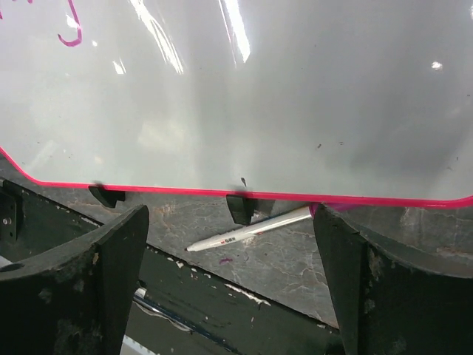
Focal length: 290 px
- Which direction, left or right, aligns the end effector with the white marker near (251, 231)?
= right
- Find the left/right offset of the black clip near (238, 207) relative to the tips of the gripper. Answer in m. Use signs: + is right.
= +0.005
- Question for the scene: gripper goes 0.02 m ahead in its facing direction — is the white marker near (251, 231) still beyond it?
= Yes.
